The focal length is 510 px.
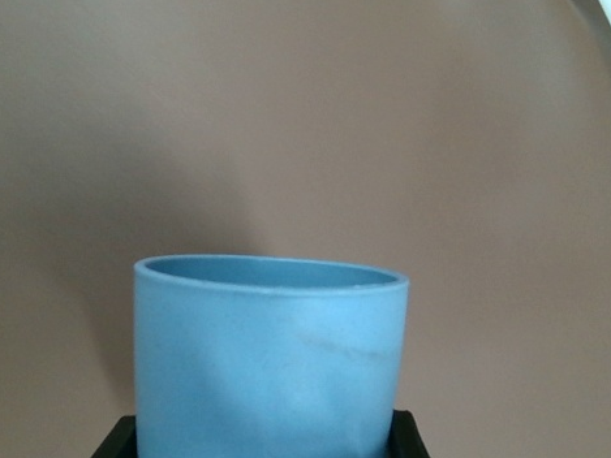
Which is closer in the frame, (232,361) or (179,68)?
(232,361)

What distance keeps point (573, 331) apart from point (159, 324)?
0.886 ft

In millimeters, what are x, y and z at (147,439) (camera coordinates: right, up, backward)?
(-41, -55, -127)

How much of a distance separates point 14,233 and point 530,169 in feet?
0.964

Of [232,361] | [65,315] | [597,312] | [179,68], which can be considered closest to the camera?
[232,361]

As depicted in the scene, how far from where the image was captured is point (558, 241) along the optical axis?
309 millimetres

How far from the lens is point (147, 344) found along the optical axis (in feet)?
0.406

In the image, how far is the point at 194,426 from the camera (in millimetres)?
116

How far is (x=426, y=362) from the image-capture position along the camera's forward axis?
27.8cm

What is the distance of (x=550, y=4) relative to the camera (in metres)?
0.329

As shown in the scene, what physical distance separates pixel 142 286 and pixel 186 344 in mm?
21

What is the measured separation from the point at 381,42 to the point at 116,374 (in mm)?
239

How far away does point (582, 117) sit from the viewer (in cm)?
32.9

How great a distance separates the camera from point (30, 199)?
25.2cm

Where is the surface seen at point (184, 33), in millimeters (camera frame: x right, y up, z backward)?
(-67, 108, -284)

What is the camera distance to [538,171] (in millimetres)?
315

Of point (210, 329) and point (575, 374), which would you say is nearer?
point (210, 329)

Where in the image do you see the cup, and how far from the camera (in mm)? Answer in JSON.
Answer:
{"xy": [269, 398], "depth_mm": 113}
